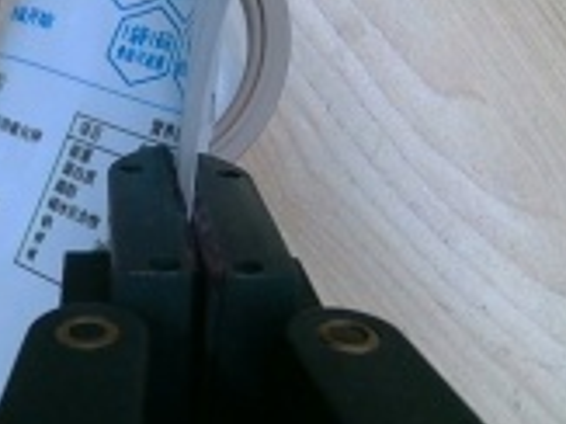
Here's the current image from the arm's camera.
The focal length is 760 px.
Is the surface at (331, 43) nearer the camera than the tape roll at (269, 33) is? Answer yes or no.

No.

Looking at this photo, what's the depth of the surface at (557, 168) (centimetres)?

Depth: 29.6 centimetres.

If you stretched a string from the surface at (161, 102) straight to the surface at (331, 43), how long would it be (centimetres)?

approx 16.1 centimetres

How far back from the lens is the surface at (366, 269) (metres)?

Close to 0.279 metres.

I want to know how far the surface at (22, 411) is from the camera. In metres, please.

Maybe 0.059 metres.

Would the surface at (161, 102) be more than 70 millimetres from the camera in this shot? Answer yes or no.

Yes.

